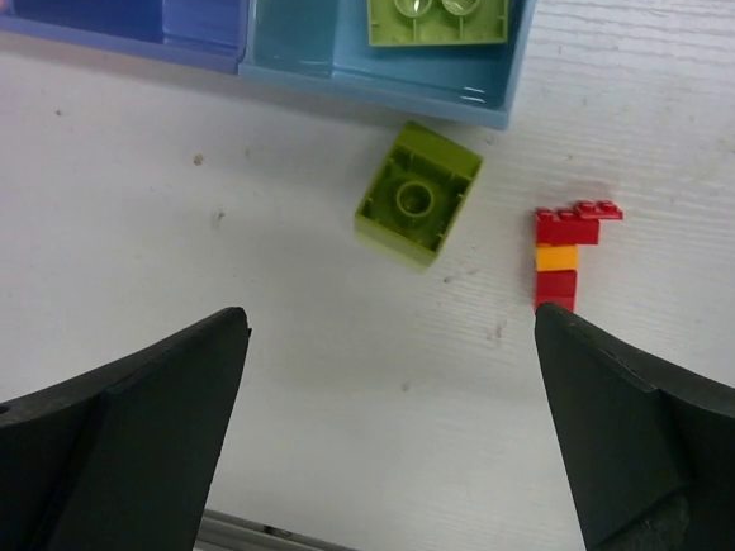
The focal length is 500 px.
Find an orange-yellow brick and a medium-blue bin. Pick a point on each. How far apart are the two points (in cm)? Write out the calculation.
Orange-yellow brick: pixel (550, 256), depth ≈ 19.9 cm
Medium-blue bin: pixel (159, 0), depth ≈ 19.8 cm
Gap across the image ≈ 18.7 cm
Depth gap = 19.9 - 19.8 = 0.1 cm
Total distance = √(gap across the image² + depth gap²) = √(18.7² + 0.1²) = 18.7 cm
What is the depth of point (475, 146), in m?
0.203
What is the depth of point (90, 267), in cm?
25.0
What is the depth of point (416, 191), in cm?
17.6
